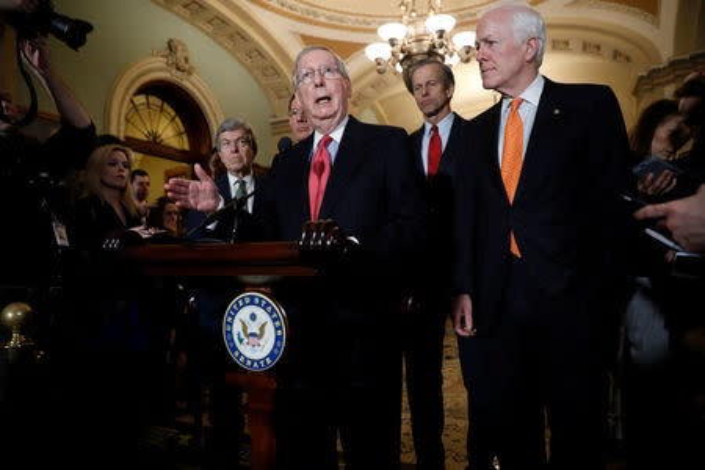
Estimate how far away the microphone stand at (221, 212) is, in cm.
116.4
